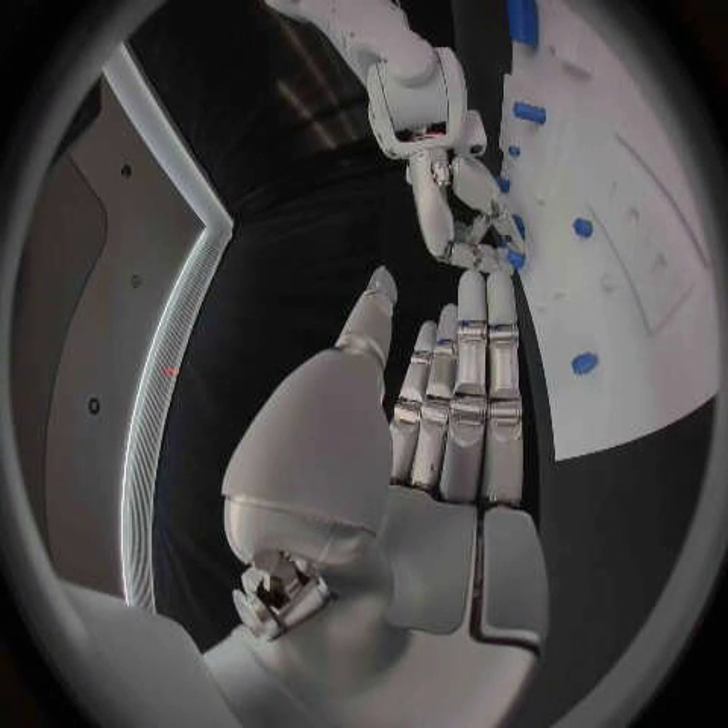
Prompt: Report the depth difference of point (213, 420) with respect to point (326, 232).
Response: roughly -21.6 centimetres

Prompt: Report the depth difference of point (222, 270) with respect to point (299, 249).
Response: roughly 18.0 centimetres

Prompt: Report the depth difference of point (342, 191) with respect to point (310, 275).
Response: roughly 22.3 centimetres

